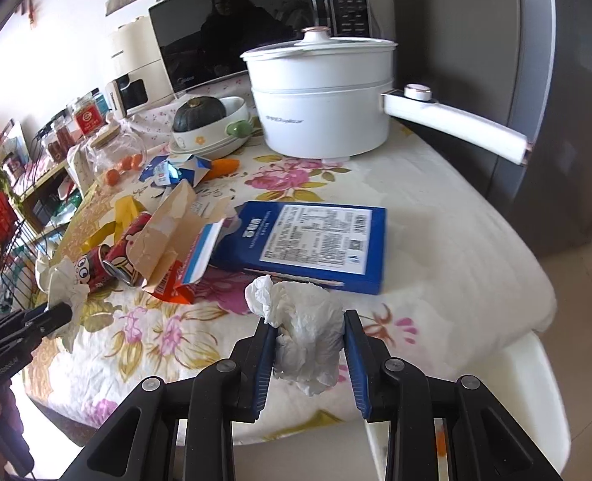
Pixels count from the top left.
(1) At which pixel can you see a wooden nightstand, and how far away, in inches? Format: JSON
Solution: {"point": null, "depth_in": null}
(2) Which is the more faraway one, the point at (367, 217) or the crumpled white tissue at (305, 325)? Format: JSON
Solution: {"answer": "point at (367, 217)"}
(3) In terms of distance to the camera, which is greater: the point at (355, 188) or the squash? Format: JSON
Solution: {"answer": "squash"}
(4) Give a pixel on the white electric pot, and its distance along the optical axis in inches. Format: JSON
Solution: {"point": [321, 97], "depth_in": 11}
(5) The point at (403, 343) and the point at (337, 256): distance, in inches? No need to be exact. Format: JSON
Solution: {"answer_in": 4}
